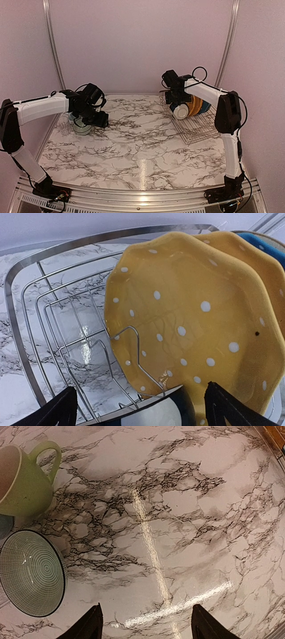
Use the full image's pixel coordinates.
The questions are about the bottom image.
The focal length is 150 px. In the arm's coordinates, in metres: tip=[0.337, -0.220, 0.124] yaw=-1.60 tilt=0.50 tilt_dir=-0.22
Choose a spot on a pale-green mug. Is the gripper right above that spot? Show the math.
Pale-green mug: at (22, 481)
Going straight down, the gripper lands at: (138, 577)
Offset right in the image ≈ -0.125 m
Offset up in the image ≈ 0.112 m
Image right, in the arm's axes = (cos(yaw), sin(yaw)) = (cos(-1.60), sin(-1.60)) = (-0.029, -1.000)
Image up, in the arm's axes = (-sin(yaw), cos(yaw)) = (1.000, -0.029)
Move = offset right × image right + offset up × image up = -0.125 × (-0.029, -1.000) + 0.112 × (1.000, -0.029) = (0.116, 0.122) m
Goal = tip + move = (0.337, -0.220) + (0.116, 0.122) = (0.453, -0.098) m
Length of the move = √(0.116² + 0.122²) = 0.168 m
Lined up (within 0.02 m)? 0.168 ≥ 0.02, so no
